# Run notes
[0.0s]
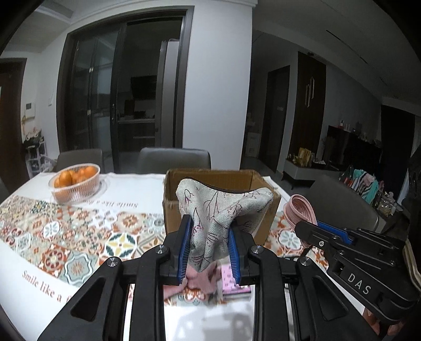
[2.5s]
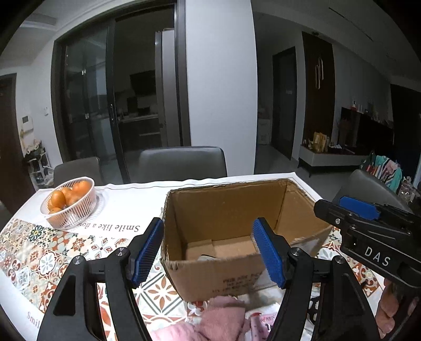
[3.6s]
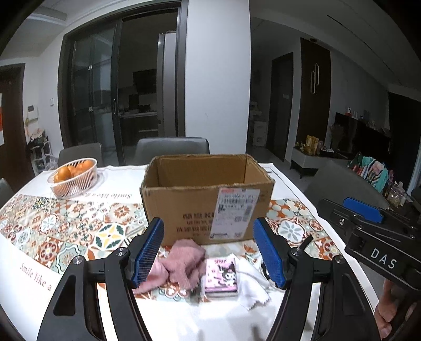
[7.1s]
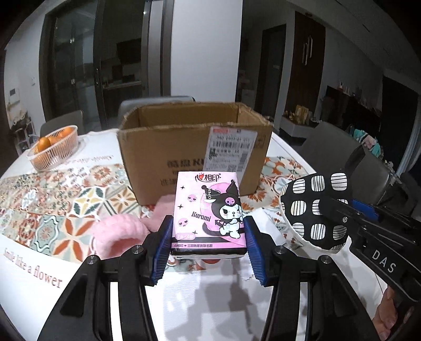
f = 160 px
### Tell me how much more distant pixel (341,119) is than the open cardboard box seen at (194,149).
About 1.956 meters

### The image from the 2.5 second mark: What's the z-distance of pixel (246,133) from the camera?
About 1.371 meters

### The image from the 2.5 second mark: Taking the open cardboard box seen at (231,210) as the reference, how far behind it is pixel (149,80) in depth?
About 2.496 meters

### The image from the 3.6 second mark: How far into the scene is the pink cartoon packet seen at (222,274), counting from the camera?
About 0.233 meters

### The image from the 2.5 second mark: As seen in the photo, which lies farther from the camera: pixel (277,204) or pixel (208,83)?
Pixel (208,83)

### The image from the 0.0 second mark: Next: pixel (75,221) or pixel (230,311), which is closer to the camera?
Pixel (230,311)

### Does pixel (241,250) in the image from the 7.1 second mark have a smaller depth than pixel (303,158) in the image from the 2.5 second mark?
Yep

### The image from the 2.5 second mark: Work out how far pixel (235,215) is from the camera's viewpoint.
About 0.314 meters

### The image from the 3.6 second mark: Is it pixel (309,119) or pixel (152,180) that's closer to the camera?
Pixel (152,180)

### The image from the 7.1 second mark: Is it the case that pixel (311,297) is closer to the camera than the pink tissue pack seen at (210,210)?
Yep

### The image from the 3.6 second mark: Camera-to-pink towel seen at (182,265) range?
About 0.214 meters

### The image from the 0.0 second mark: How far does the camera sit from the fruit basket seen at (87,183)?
About 0.468 meters

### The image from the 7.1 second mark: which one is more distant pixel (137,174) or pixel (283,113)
Pixel (283,113)

